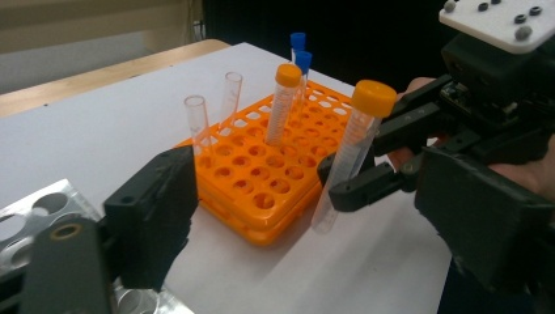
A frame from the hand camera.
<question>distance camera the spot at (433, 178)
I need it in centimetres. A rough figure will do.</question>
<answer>About 9 cm.</answer>
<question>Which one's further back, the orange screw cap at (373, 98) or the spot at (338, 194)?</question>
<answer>The spot at (338, 194) is more distant.</answer>
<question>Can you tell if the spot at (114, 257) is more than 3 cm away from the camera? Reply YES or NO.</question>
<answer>YES.</answer>
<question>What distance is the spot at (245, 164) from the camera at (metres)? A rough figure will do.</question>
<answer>Roughly 0.27 m from the viewpoint.</answer>
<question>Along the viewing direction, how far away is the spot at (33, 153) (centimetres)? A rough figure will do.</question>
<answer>I'd say 31 cm.</answer>
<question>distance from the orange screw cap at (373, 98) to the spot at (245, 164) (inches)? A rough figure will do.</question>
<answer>Estimated: 6 in.</answer>
